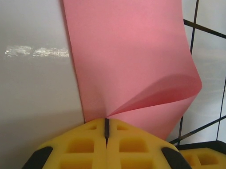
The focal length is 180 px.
What forward advance puts the fingertips level with the sheet at (x=127, y=36), in centimeters? Digits only.
=> 2.6
How much should the claw move across and up or down to aim at the sheet at (x=127, y=36), in centimeters?
=> right 1.1; up 4.2
